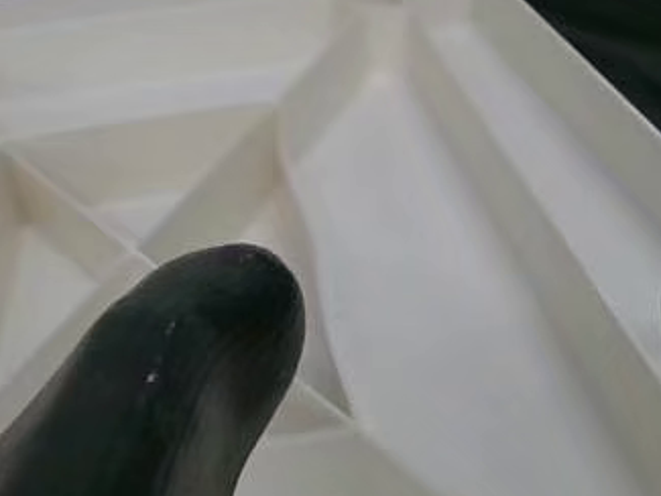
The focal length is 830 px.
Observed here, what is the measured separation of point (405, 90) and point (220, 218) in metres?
0.114

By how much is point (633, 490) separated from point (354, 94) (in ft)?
0.718

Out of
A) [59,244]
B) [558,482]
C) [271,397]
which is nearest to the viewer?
[271,397]

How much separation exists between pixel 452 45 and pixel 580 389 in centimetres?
20.1

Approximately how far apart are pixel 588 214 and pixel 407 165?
0.079 m

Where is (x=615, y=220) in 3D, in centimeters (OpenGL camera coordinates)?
(8.4, 0.8, -23.8)

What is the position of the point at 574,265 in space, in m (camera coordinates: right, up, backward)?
(0.066, -0.005, -0.217)

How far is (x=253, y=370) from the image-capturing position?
0.289 feet

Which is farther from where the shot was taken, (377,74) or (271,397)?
(377,74)

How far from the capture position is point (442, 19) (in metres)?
0.377

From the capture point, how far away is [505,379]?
0.210 metres

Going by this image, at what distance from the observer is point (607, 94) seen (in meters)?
0.262

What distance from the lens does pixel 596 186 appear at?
0.253 meters

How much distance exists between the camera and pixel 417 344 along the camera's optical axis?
8.80 inches

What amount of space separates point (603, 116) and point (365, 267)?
94 mm

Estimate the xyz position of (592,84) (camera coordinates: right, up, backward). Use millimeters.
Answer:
(89, 56, -272)

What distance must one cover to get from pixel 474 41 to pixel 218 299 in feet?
1.002

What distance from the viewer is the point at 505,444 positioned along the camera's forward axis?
0.628ft

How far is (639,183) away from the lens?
243mm

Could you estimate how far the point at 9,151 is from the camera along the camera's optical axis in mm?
315

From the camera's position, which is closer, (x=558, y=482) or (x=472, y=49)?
(x=558, y=482)

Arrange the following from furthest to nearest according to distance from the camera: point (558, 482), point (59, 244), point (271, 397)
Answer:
point (59, 244)
point (558, 482)
point (271, 397)

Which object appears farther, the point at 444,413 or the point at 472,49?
the point at 472,49
